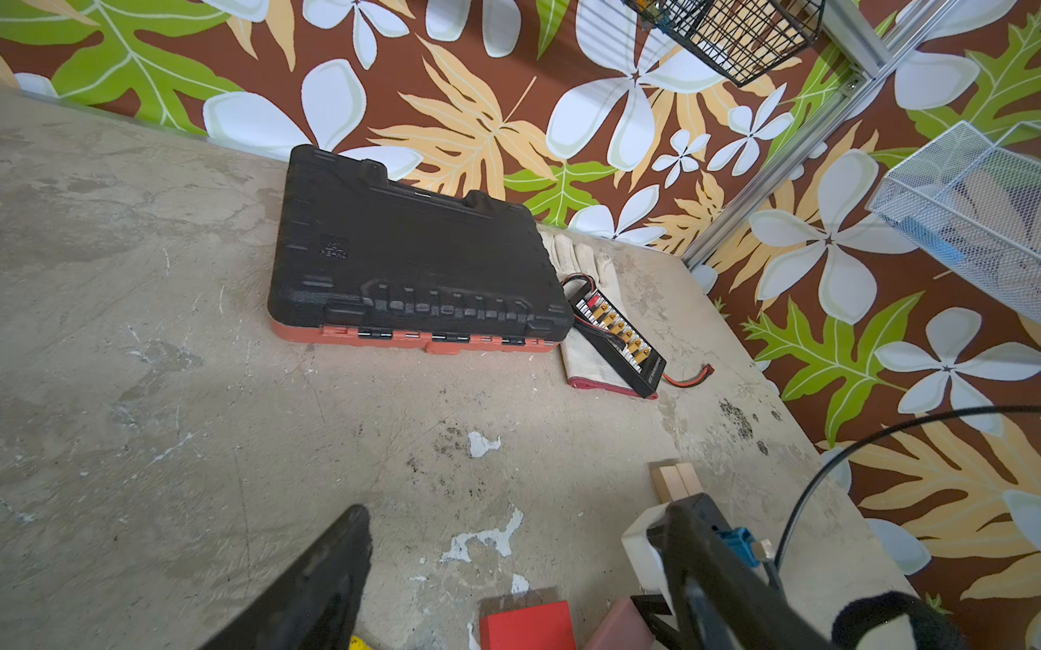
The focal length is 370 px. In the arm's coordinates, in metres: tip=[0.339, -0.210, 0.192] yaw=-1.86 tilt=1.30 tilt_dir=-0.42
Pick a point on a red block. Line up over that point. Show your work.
Red block: pixel (529, 628)
Going straight down, the gripper lands at: (375, 639)
Gap right in the picture: about 0.090 m
Gap up in the picture: about 0.008 m
Picture right, in the arm's axes = (cos(yaw), sin(yaw)) = (cos(-1.86), sin(-1.86)) = (-0.285, -0.958)
Picture up, in the arm's axes = (-sin(yaw), cos(yaw)) = (0.958, -0.285)
Move = gap right * picture right + gap up * picture up = 0.090 * (-0.285, -0.958) + 0.008 * (0.958, -0.285) = (-0.018, -0.088) m
Goal = tip + move = (0.339, -0.210) + (-0.018, -0.088) = (0.321, -0.298) m
Distance to move = sqrt((-0.018)^2 + (-0.088)^2) = 0.090 m
Lined up before the move (within 0.02 m)? 0.090 >= 0.02, so no
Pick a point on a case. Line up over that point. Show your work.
Case: pixel (406, 267)
Going straight down, the gripper lands at: (375, 639)
Gap right in the picture: about -0.046 m (measured in the arm's xy plane; from this camera angle, the point appears right of the landing spot)
Gap up in the picture: about 0.220 m
Picture right, in the arm's axes = (cos(yaw), sin(yaw)) = (cos(-1.86), sin(-1.86)) = (-0.285, -0.958)
Picture up, in the arm's axes = (-sin(yaw), cos(yaw)) = (0.958, -0.285)
Move = gap right * picture right + gap up * picture up = -0.046 * (-0.285, -0.958) + 0.220 * (0.958, -0.285) = (0.224, -0.019) m
Goal = tip + move = (0.339, -0.210) + (0.224, -0.019) = (0.563, -0.229) m
Distance to move = sqrt(0.224^2 + (-0.019)^2) = 0.225 m
Lined up before the move (within 0.02 m)? 0.225 >= 0.02, so no
